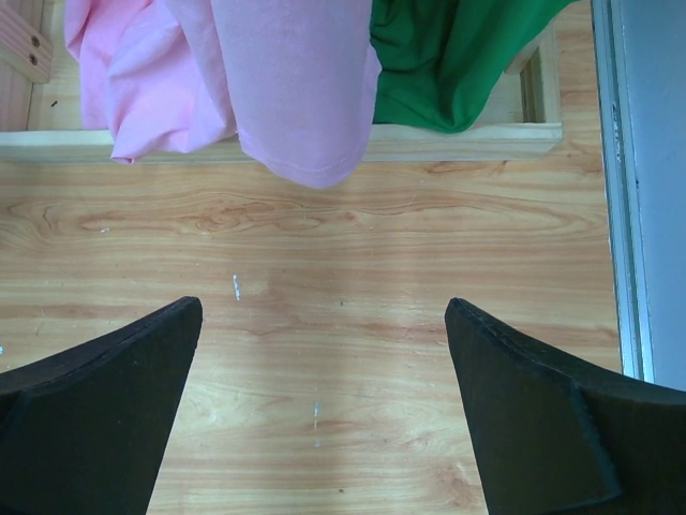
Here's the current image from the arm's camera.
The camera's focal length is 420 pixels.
Which is nearest the camera out of the spot at pixel [596, 471] and the spot at pixel [494, 206]? the spot at pixel [596, 471]
Where along the depth axis is the spot at pixel [641, 313], counting from the camera? Give it in centimeters. 40.9cm
What's the depth of the spot at pixel [321, 326] in this frame? Give it in centimeters. 41.4cm
What is the distance between the camera and the spot at pixel [453, 113]? Give it in centimeters. 35.8cm
how far is it the spot at pixel [641, 313] to the spot at pixel [596, 471]
Give it in centimeters. 43.1cm
Looking at this photo, what's the depth of the spot at pixel [352, 437]? Give it in centimeters. 39.6cm
Please tell me the depth of the spot at pixel [24, 133] as seen from the camera. Give it in centimeters. 40.6cm
